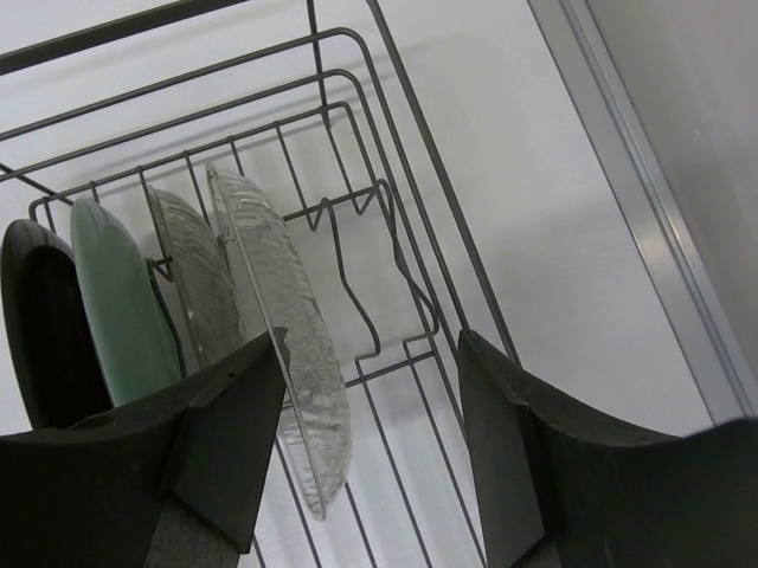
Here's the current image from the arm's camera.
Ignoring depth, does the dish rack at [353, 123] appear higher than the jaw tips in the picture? Yes.
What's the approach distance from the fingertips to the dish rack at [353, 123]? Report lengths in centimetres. 20.4 centimetres along the approach axis.
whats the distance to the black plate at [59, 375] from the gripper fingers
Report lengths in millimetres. 117 millimetres.
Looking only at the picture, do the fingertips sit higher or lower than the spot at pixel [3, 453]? The fingertips are higher in the picture.
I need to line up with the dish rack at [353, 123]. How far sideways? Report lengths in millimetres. My estimate is 20 millimetres left.
